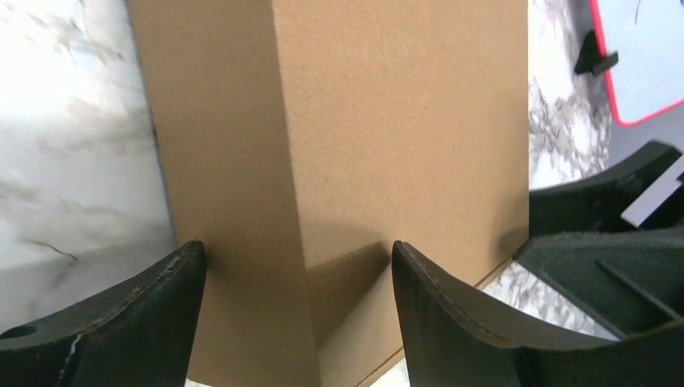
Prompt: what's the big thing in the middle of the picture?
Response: a cardboard box

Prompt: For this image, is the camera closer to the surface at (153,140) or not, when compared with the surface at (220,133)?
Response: no

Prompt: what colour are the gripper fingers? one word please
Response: black

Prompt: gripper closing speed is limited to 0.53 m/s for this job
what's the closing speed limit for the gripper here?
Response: the gripper closing speed is limited to 0.53 m/s.

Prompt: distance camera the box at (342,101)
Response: 13.0 centimeters

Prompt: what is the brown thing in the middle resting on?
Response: the brown box is on a white marble-patterned surface.

